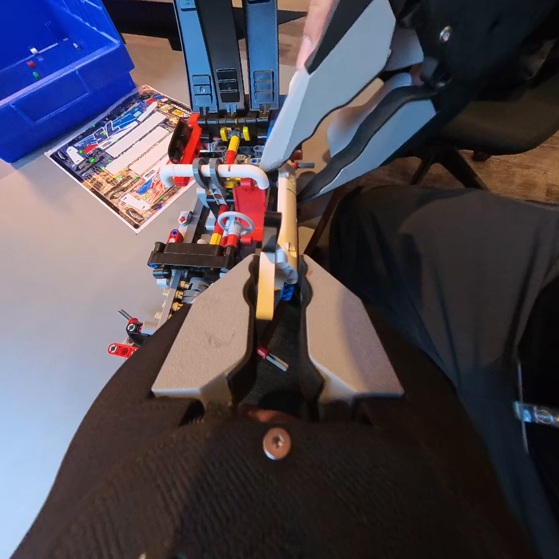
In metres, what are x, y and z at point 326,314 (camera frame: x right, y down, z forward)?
(0.018, 0.013, 0.089)

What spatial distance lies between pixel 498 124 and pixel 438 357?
1.948 ft

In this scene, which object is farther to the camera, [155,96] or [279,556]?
[155,96]

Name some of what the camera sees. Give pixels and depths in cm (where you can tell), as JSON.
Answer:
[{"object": "dark-clothed leg", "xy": [438, 272], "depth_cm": 29.6}, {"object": "white bent tube", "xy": [244, 171], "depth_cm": 15.2}, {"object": "white side panel", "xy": [287, 217], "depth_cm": 14.4}, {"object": "half-built lego model", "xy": [224, 211]}, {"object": "red seat", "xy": [249, 199], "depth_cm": 16.7}, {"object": "printed sticker sheet", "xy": [121, 157], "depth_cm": 27.1}]

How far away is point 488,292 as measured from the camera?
26.6cm

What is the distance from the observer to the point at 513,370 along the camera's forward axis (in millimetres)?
235

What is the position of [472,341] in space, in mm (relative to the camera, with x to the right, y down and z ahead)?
(218, 70, 266)

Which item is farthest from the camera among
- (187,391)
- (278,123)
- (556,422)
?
(556,422)

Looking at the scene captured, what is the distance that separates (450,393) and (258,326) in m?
0.086

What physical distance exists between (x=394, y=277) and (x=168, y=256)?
293 millimetres

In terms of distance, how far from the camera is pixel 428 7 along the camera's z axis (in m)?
0.103

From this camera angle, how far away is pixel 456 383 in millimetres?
286

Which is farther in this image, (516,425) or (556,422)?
(516,425)

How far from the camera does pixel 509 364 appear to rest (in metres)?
0.238

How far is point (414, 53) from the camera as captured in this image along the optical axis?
0.127 m

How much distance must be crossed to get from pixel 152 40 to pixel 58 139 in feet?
0.804

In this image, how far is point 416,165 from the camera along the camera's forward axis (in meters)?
1.069

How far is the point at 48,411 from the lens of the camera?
16.6 centimetres
